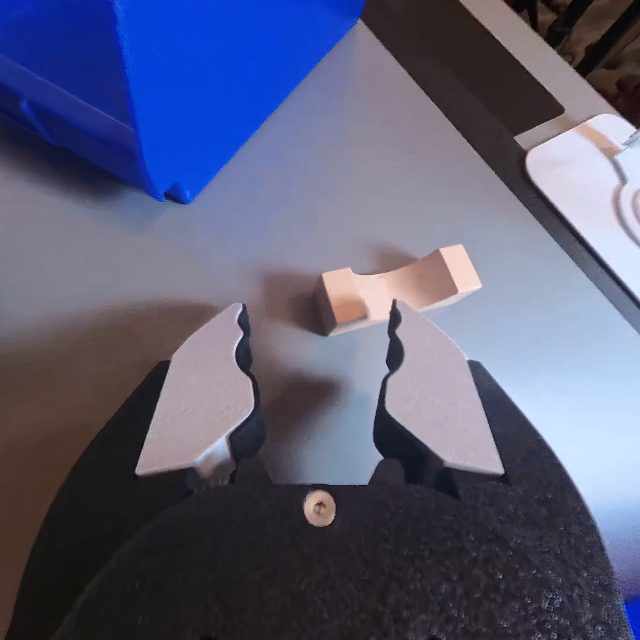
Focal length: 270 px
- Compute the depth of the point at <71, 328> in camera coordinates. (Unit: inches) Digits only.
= 5.5
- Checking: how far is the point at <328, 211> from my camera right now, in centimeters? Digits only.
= 18.9
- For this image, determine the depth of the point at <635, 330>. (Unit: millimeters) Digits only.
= 202
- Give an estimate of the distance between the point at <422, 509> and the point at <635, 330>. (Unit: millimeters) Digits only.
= 268
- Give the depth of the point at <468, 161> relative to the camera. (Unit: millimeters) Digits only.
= 226
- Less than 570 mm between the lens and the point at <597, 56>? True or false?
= false
